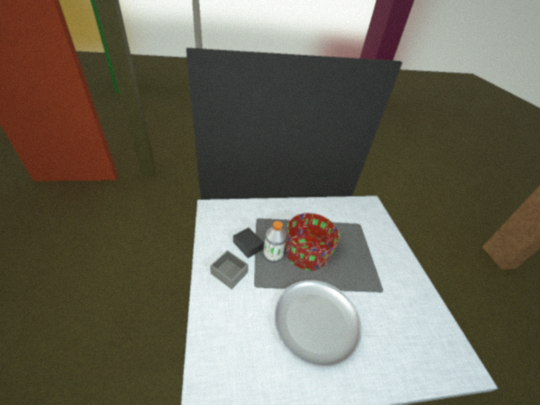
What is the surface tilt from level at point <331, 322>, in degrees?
Roughly 0°
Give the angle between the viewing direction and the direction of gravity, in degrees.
Roughly 48°
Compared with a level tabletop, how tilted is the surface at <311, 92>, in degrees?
Roughly 90°
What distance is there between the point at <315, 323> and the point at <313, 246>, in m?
Roughly 0.284 meters
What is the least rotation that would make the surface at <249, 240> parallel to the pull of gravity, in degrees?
Roughly 90°
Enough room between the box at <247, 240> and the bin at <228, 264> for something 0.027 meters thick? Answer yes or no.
Yes
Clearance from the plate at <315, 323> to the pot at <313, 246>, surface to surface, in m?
Roughly 0.049 meters
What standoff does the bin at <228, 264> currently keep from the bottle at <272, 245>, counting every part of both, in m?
Roughly 0.080 meters
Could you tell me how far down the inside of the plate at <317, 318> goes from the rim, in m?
Roughly 0.021 meters
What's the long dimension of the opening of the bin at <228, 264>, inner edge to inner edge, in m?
Roughly 0.082 meters
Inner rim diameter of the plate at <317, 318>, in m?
Roughly 0.251 meters
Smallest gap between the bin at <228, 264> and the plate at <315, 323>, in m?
Roughly 0.135 meters
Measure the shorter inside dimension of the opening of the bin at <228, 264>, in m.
Roughly 0.072 meters
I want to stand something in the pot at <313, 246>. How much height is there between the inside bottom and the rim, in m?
Roughly 0.105 meters
